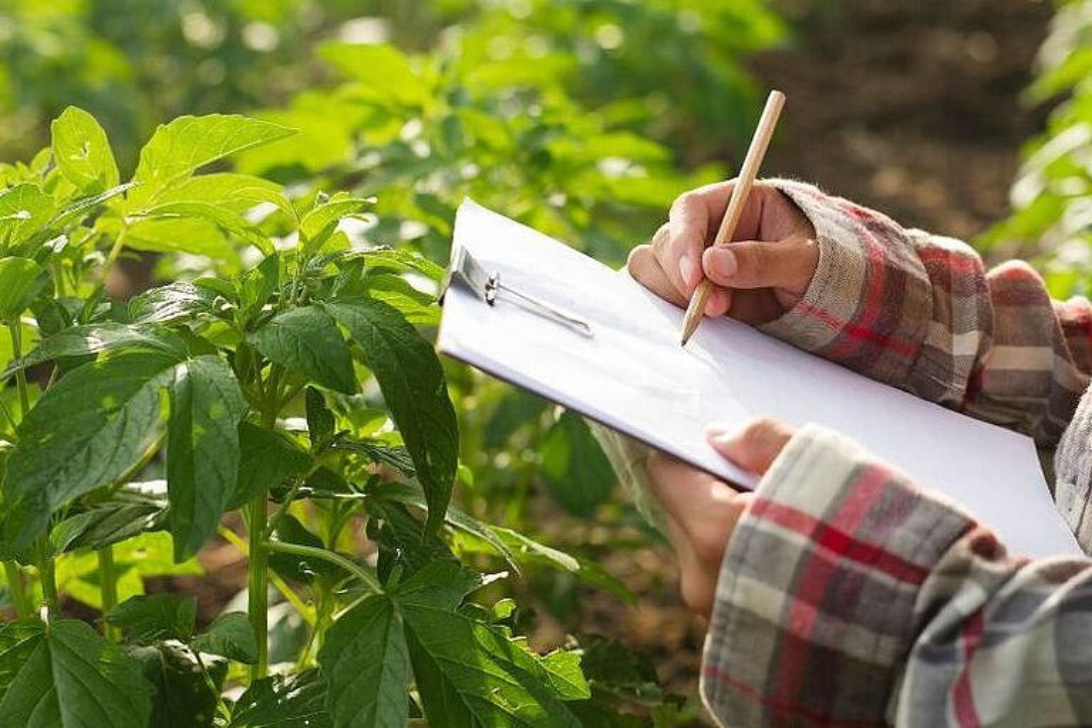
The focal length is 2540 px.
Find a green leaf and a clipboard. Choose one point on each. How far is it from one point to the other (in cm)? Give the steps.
Green leaf: pixel (410, 393), depth: about 111.5 cm
Clipboard: pixel (710, 377), depth: about 114.1 cm
Gap across the image: about 13.4 cm
Depth gap = 114.1 - 111.5 = 2.6 cm
Total distance = sqrt(gap across the image^2 + depth gap^2) = sqrt(13.4^2 + 2.6^2) = 13.6 cm
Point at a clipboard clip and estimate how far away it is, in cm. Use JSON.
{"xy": [514, 295], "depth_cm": 111.0}
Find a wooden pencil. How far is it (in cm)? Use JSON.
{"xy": [737, 205], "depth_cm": 118.1}
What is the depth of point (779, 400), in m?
1.153
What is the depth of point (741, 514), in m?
1.053
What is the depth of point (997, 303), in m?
1.282
